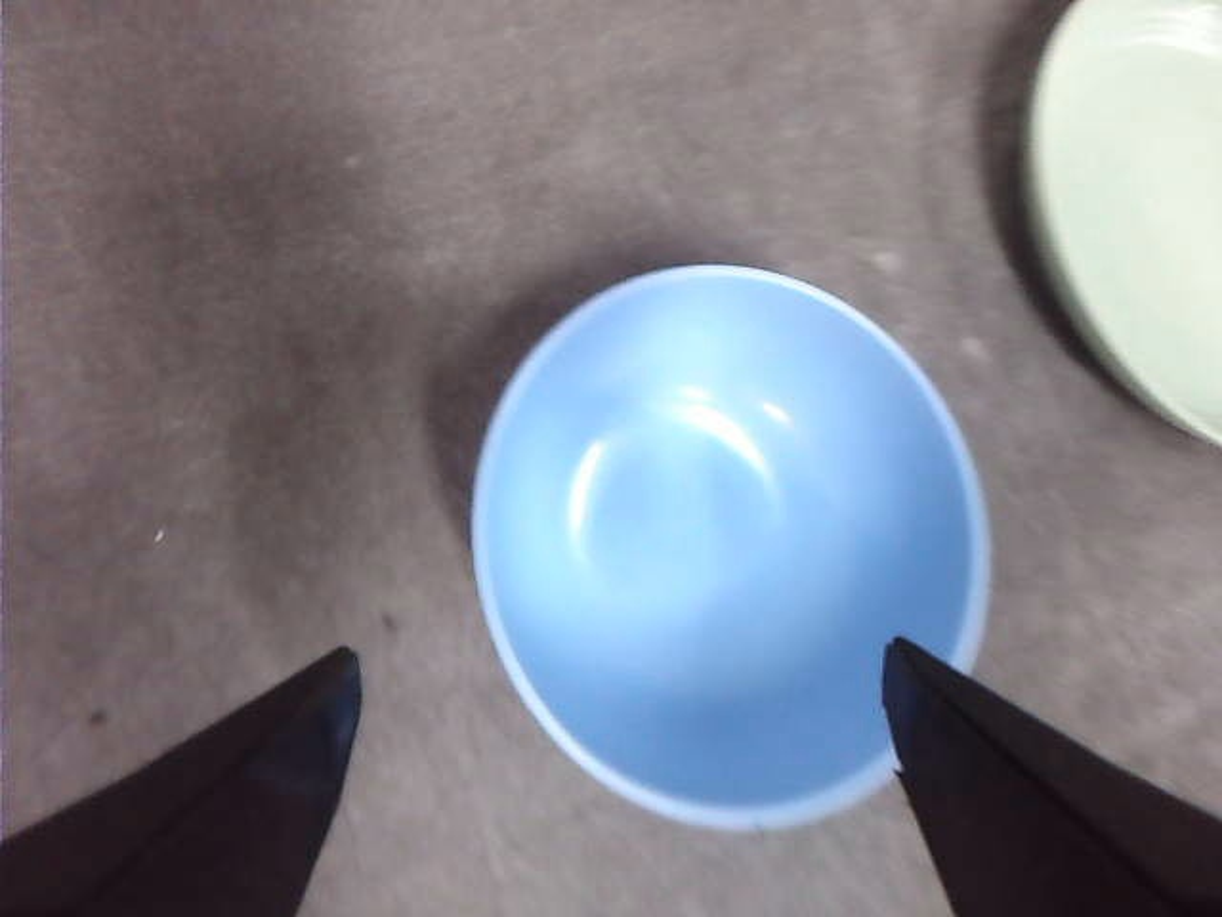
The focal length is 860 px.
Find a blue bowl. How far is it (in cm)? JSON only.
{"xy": [728, 488], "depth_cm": 26.5}
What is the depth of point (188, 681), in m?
0.229
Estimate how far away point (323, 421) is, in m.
0.248
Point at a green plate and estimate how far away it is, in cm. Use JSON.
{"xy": [1127, 106], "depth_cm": 34.4}
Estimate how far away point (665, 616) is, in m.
0.256
